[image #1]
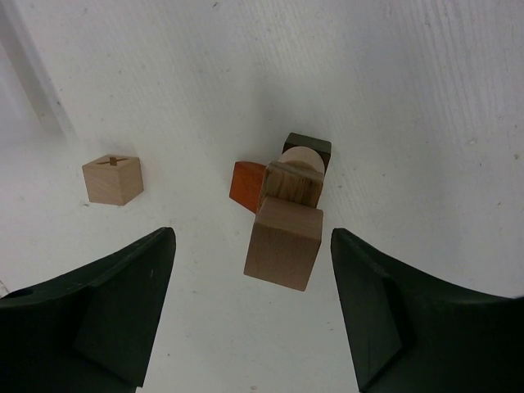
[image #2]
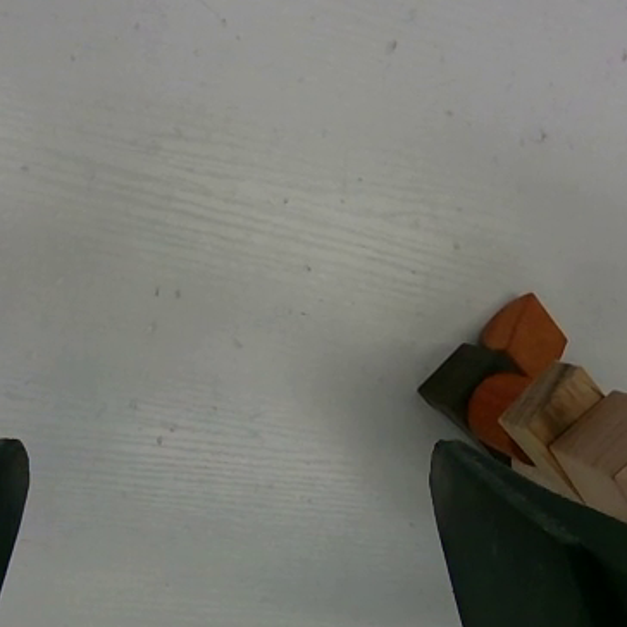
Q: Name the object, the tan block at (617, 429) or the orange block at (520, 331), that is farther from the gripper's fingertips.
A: The orange block.
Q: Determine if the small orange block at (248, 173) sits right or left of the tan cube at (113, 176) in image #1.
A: Right.
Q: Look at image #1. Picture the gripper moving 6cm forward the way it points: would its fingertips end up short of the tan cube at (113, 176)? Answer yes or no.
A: Yes.
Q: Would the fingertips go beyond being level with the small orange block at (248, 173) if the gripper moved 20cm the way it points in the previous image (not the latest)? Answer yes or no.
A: Yes.
